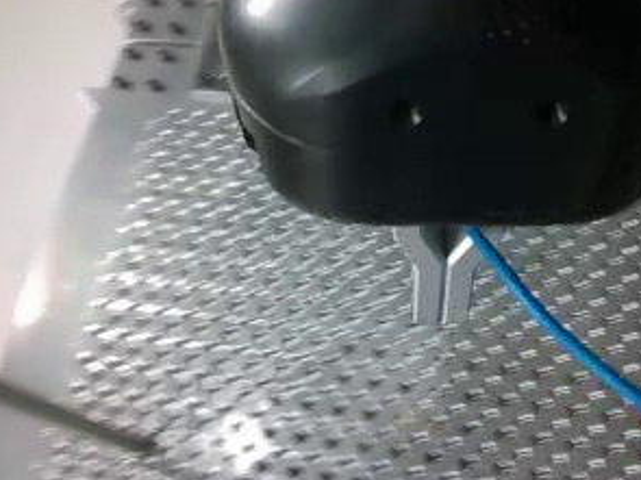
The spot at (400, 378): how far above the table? 0 mm.
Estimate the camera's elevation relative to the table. 398 mm.
